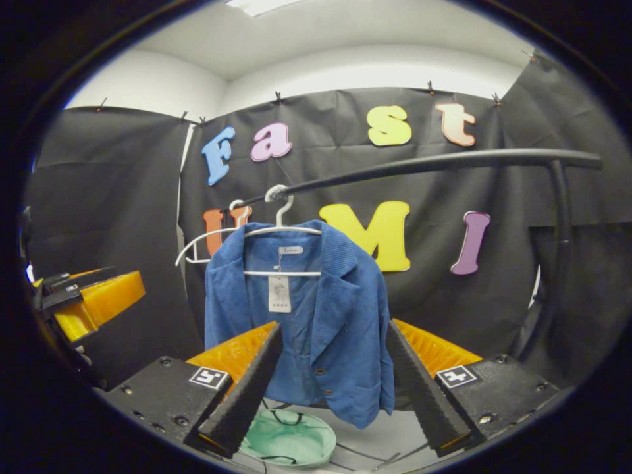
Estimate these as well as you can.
| depth of point (245,131) | 0.96 m |
| depth of point (438,174) | 0.73 m |
| depth of the jacket at (305,322) | 0.42 m |
| depth of point (367,224) | 0.78 m |
